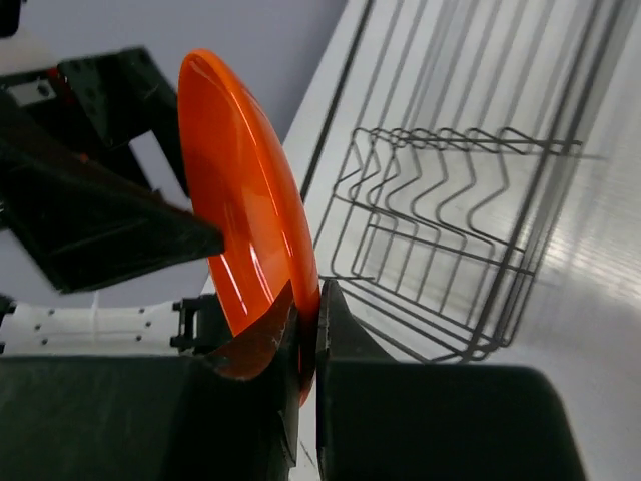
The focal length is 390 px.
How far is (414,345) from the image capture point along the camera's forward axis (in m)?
0.405

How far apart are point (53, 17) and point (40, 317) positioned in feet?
1.406

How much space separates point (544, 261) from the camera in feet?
1.055

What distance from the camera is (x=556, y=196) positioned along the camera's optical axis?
32.6 cm

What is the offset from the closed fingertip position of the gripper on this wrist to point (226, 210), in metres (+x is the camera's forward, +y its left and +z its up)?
(0.058, 0.046, 0.037)

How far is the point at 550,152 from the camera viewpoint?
0.338 metres

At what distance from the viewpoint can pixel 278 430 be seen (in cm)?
6.6

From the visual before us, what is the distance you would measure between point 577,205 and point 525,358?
0.131 m

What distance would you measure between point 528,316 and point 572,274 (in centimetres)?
4.8

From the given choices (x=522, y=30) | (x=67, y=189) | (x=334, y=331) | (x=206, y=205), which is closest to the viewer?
(x=334, y=331)

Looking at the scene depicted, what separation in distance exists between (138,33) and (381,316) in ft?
1.879

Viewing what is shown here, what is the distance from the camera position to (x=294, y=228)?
113mm

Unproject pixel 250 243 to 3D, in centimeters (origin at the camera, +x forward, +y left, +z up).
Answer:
(19.8, 3.7, 0.1)

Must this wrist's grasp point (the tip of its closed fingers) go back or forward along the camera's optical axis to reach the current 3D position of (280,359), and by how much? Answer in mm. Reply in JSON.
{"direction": "back", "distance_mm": 74}

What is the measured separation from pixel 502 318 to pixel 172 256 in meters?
0.281

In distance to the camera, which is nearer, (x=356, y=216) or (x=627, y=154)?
(x=627, y=154)

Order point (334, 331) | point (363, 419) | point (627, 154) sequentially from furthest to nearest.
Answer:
point (627, 154), point (334, 331), point (363, 419)

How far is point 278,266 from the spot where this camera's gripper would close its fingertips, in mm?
31

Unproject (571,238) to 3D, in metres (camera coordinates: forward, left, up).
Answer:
(0.309, -0.200, 0.005)

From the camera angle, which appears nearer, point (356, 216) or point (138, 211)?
point (138, 211)

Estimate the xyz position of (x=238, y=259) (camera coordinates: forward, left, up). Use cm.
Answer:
(21.1, 4.6, -0.8)

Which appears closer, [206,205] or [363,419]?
[363,419]

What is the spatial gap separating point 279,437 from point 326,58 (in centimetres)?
73.1

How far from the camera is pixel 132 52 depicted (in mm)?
231

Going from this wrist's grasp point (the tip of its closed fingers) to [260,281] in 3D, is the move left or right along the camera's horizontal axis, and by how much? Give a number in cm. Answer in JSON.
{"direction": "left", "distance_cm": 2.6}

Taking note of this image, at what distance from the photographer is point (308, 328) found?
10.9cm

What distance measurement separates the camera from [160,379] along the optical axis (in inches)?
1.29
